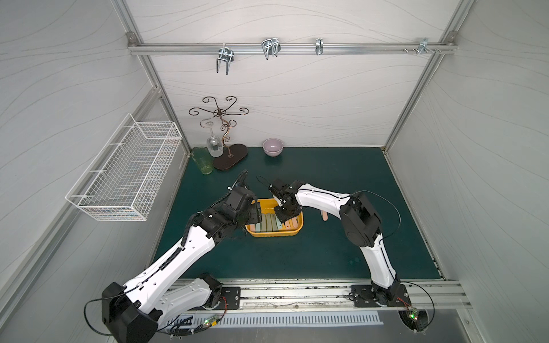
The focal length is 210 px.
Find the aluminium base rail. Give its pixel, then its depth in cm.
(323, 294), 77.0 cm
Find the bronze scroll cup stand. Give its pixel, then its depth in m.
(231, 157), 1.179 m
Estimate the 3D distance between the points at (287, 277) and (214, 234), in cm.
44.4
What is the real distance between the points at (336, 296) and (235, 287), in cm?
37.1
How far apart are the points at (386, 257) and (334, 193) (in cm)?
24.8
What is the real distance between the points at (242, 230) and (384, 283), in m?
0.462
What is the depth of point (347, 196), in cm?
56.9
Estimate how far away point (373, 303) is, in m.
0.739
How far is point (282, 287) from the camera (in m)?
0.783
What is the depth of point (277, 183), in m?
0.790
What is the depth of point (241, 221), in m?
0.610
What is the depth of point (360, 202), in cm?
56.2
